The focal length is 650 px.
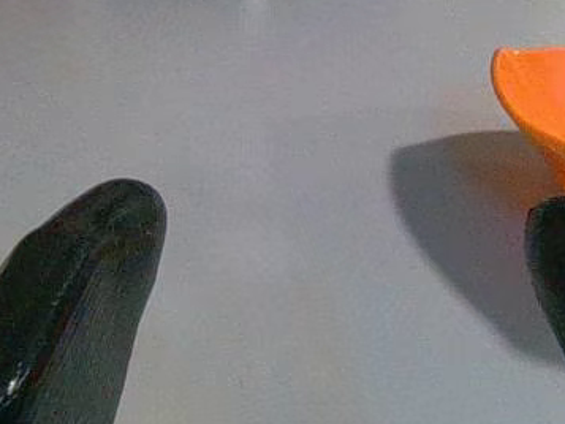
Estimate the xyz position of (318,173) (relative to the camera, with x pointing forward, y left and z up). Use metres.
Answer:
(0.325, -0.019, 0.020)

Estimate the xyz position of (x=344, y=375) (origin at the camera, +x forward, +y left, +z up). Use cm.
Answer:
(21.6, -2.1, -5.4)

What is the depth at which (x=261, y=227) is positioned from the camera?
0.28 meters

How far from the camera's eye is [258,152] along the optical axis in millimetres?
339

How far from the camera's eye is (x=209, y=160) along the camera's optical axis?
0.33m

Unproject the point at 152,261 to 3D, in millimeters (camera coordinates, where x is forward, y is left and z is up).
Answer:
(100, 20, -8)

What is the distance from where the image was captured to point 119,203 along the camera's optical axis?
0.09 m

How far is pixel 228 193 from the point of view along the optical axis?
30.3cm

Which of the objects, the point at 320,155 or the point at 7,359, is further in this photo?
the point at 320,155

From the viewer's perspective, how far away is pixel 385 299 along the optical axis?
25.0cm

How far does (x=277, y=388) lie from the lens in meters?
0.21

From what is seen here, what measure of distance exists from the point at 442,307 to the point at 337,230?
0.06 m

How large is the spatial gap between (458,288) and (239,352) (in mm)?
94

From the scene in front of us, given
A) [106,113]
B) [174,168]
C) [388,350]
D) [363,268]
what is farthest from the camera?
[106,113]

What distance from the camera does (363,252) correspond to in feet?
0.90

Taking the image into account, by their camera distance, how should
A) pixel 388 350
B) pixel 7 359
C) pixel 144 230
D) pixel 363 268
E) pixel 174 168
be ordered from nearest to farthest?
pixel 7 359 → pixel 144 230 → pixel 388 350 → pixel 363 268 → pixel 174 168

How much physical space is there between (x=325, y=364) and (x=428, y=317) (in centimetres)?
4.8

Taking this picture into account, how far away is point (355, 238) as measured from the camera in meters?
0.28

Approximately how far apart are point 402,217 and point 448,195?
33mm

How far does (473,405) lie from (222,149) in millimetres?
184

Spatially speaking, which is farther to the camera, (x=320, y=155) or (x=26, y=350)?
(x=320, y=155)

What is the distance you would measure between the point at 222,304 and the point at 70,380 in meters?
0.17

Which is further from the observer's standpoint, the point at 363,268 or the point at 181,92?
the point at 181,92
